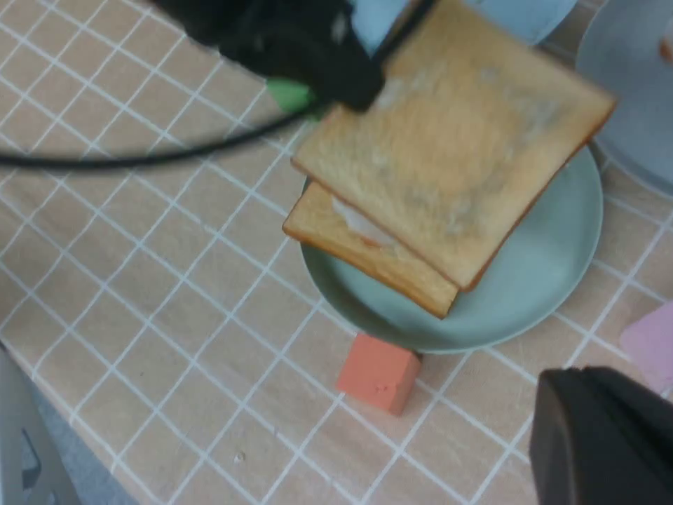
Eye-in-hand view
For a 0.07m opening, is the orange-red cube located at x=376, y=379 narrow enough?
Yep.

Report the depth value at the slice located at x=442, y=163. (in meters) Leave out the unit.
0.306

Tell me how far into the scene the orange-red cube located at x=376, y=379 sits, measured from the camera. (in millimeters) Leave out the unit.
359

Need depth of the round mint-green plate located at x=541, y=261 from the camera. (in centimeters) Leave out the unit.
38.6

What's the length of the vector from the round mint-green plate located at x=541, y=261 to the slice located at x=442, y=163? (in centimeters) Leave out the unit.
11.9

